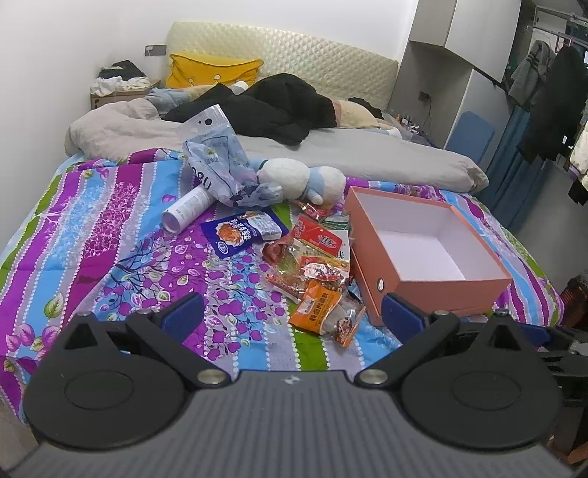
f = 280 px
greater camera distance (the point at (522,263), the point at (467,159)): The point at (467,159).
shallower of the point at (266,272) and the point at (248,157): The point at (266,272).
distance camera to the point at (368,67): 188.6 centimeters.
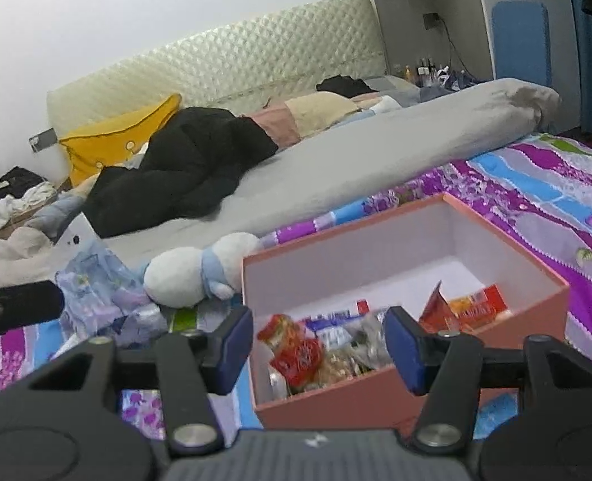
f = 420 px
greater camera distance (the point at (148,428), the point at (369,463)): The point at (148,428).
shallower of the point at (364,348) and the point at (232,33): The point at (364,348).
distance camera to the point at (238,391): 54.1 centimeters.
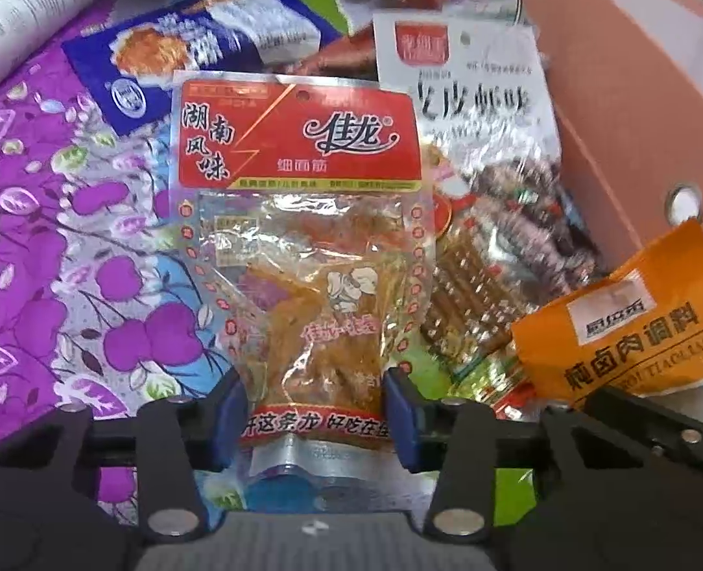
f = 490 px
greater camera distance (the point at (623,219), the point at (614,349)): The point at (623,219).
shallower of the point at (320,386) and the point at (179,30): The point at (320,386).
distance camera to the point at (473,395): 20.2 centimeters.
